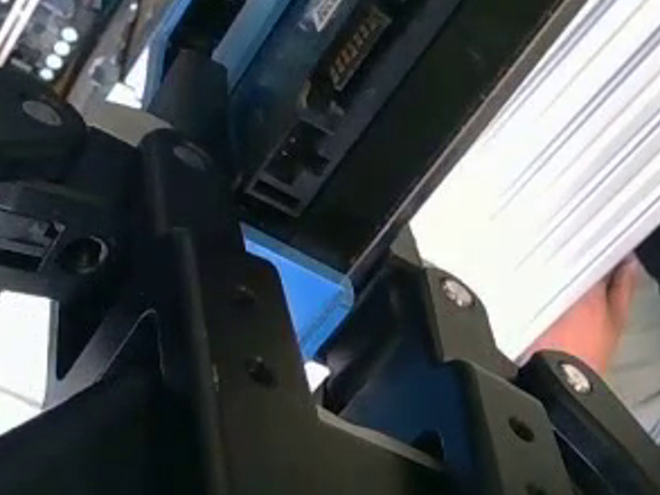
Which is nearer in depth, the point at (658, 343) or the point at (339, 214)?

The point at (339, 214)

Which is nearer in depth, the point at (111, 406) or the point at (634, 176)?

The point at (111, 406)

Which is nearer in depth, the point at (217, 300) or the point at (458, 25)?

The point at (217, 300)

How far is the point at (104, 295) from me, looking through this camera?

107 mm

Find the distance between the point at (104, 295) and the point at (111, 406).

29 mm

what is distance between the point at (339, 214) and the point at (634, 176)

487 mm

